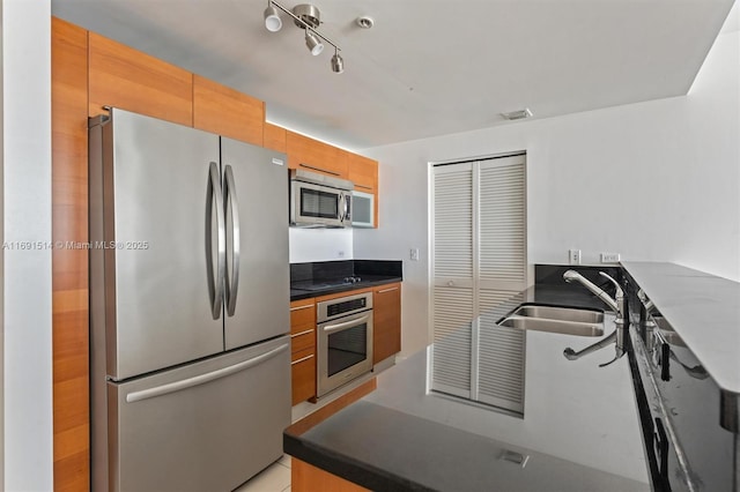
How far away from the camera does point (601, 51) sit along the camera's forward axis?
2012 millimetres

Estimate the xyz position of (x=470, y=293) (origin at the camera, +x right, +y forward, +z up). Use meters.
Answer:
(0.95, 3.54, -0.46)

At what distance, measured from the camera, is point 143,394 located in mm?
1481

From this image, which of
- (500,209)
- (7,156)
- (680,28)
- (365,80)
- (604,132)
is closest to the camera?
(7,156)

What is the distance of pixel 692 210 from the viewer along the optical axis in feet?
8.46

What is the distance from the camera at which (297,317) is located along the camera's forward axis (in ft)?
8.32

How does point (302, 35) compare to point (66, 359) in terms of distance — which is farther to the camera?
point (302, 35)

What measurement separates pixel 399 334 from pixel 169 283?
265cm

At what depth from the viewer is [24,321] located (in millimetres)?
1288

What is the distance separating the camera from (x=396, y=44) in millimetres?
1914

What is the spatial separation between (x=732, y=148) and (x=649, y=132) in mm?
476

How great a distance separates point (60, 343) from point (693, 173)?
3.71 metres

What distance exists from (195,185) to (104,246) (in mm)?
438

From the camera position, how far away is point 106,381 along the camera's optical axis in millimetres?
1449

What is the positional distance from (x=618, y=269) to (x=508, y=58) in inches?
69.9

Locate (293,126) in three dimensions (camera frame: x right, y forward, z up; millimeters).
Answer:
(-680, 3291, 1058)

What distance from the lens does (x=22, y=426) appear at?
1278 millimetres

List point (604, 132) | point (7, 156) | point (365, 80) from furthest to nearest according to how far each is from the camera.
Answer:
point (604, 132) → point (365, 80) → point (7, 156)

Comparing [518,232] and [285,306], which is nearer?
[285,306]

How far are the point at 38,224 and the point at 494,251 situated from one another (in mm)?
3131

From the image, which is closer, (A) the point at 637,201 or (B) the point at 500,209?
(A) the point at 637,201

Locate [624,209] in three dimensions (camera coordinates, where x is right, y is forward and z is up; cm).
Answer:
(191, 279, 27)

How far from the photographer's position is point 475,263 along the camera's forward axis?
3.50 metres
